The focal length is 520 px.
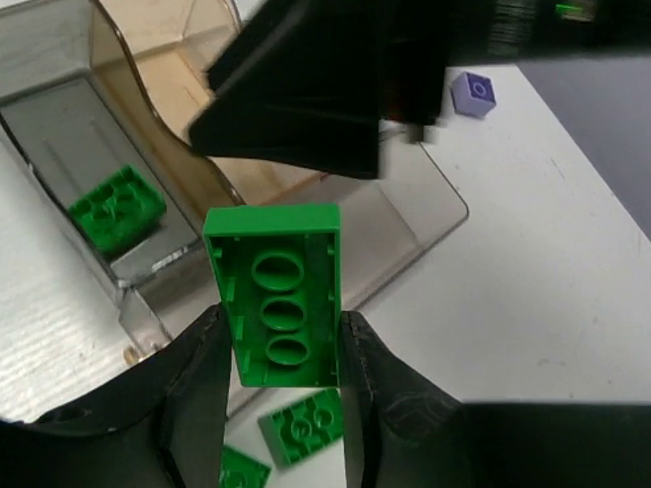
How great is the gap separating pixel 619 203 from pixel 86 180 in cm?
52.1

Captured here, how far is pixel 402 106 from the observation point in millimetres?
186

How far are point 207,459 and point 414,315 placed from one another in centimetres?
29.5

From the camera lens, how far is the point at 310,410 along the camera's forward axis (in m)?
0.305

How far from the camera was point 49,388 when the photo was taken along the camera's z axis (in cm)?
26.6

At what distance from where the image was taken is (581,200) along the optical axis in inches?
20.99

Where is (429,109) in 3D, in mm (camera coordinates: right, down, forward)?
(36, -47, 184)

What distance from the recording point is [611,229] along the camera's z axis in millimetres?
536

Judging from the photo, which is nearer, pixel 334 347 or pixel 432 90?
pixel 334 347

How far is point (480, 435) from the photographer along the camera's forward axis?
0.128ft

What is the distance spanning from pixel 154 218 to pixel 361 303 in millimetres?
155

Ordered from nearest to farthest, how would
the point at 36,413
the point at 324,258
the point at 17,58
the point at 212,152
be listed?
1. the point at 324,258
2. the point at 212,152
3. the point at 36,413
4. the point at 17,58

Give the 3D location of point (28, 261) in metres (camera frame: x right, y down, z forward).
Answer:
(-0.168, 0.010, 0.285)

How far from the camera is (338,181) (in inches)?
15.90

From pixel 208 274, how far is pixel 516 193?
1.011ft

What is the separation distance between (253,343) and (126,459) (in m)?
0.090

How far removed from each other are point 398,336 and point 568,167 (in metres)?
0.297

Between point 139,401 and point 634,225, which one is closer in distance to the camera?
point 139,401

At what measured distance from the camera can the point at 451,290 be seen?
413 millimetres

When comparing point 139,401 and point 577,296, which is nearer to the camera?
point 139,401

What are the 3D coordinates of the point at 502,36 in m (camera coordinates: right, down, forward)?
(0.059, -0.070, 0.179)

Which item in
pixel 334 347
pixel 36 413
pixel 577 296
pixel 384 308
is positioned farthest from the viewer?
pixel 577 296

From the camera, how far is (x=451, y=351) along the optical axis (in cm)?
39.1
